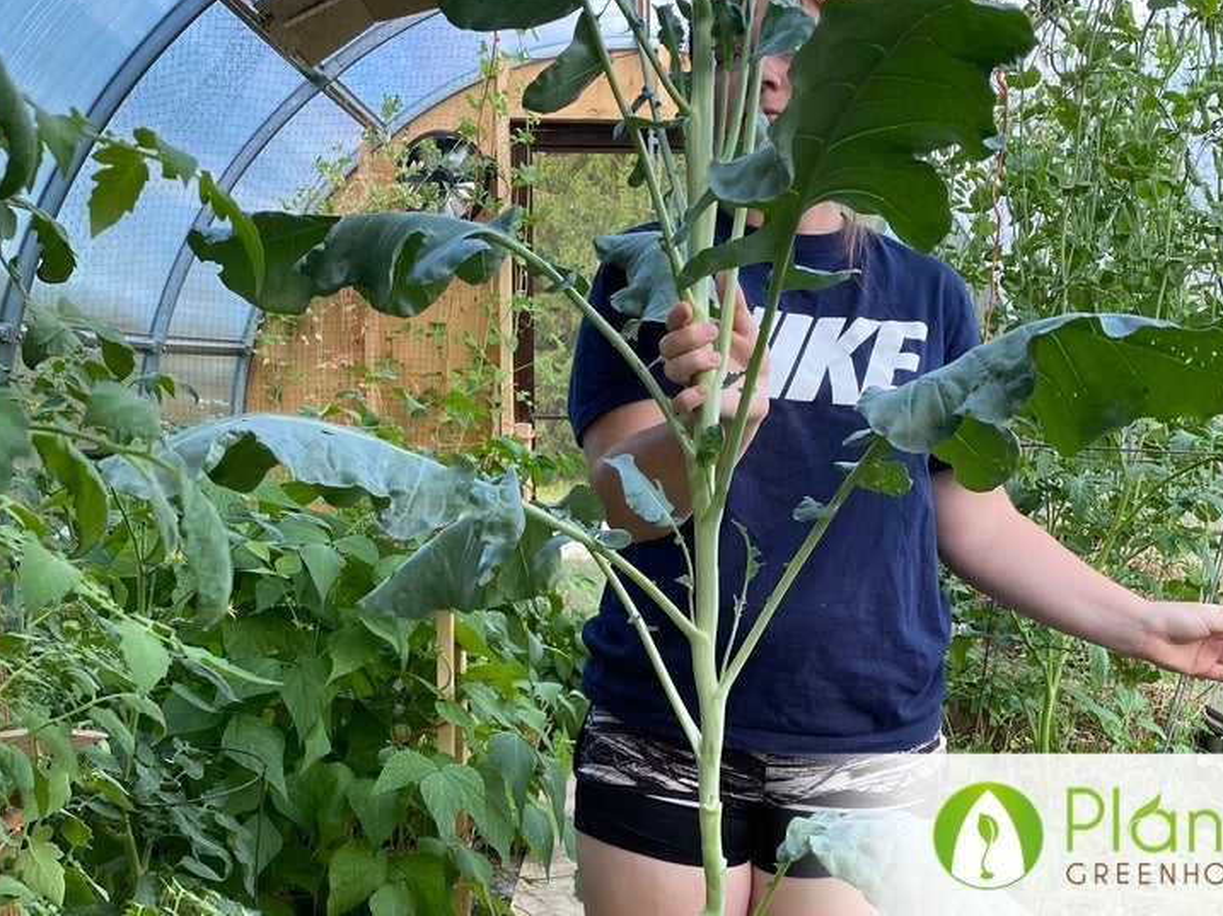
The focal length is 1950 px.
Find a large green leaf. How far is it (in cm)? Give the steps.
Position in the image: (330, 466)
Opposite edges: (108, 459), (517, 504)
Size in the image = sqrt((517 - 108)**2 + (504 - 459)**2) = 411 px
True size ~ 36.0 cm
Distance = focal length * true size / size in the image = 1950 * 36.0 / 411 = 170.8 cm
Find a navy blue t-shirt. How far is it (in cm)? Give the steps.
Position in the image: (794, 452)
Opposite edges: (773, 749), (840, 232)
Size in the image = sqrt((840 - 773)**2 + (749 - 232)**2) = 521 px
True size ~ 61.4 cm
Distance = focal length * true size / size in the image = 1950 * 61.4 / 521 = 229.8 cm
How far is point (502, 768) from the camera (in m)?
3.11
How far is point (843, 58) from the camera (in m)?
1.60
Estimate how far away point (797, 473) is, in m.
2.29
